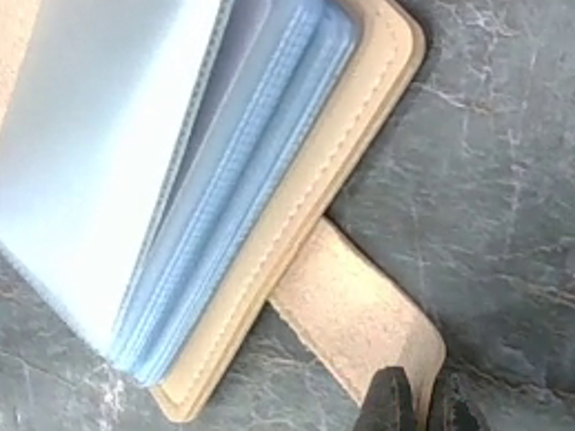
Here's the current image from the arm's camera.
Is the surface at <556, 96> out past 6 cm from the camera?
yes
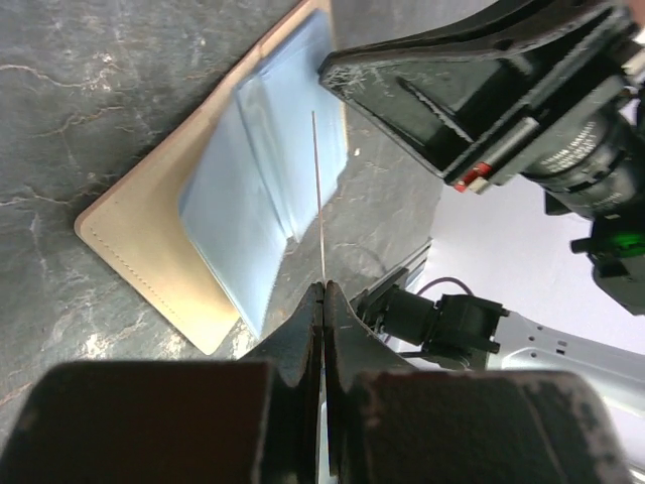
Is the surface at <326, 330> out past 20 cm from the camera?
no
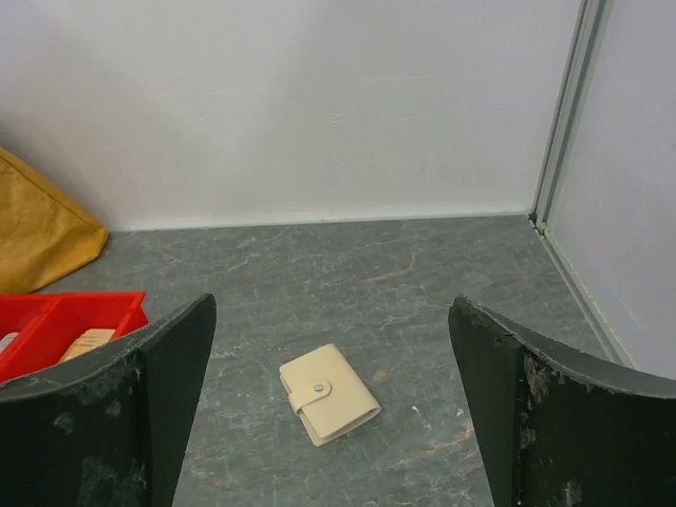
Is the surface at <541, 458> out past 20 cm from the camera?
no
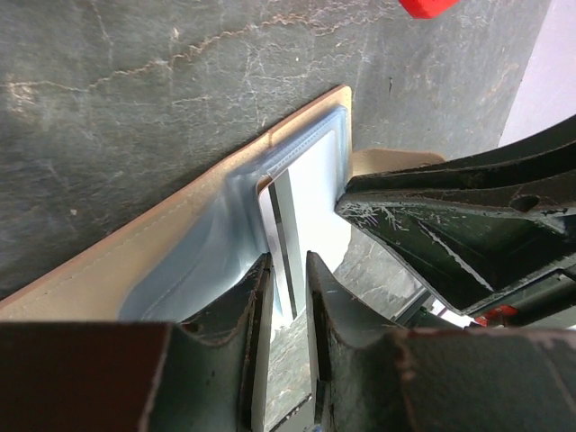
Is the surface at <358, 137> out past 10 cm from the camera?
yes
